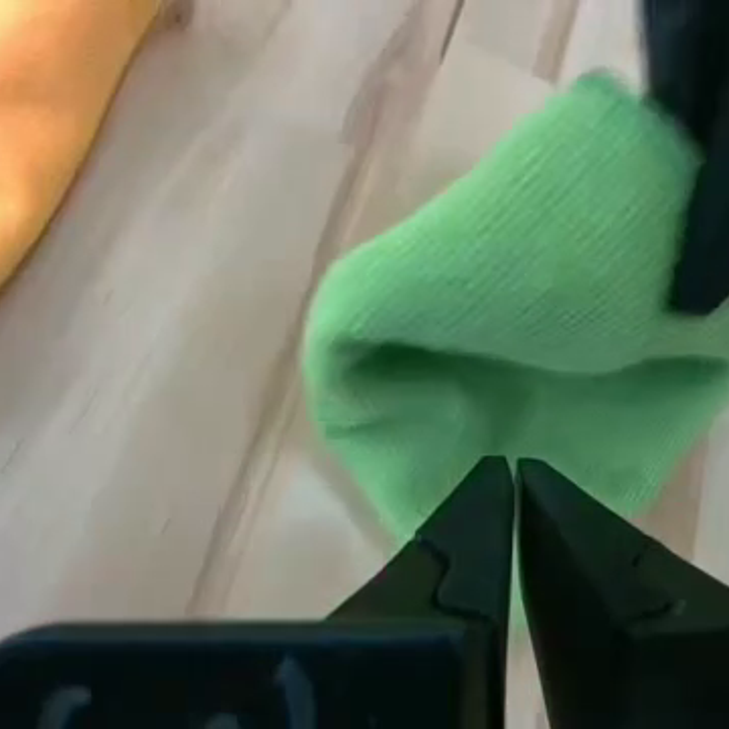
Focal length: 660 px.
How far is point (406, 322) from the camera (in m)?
0.123
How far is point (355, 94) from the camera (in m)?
0.220
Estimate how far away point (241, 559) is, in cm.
17.1
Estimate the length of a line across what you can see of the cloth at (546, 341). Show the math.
Real size ≈ 8.9 cm
Opposite edges: (359, 483), (677, 242)
Size in the image = √((677 - 359)² + (483 - 242)²) = 399 px
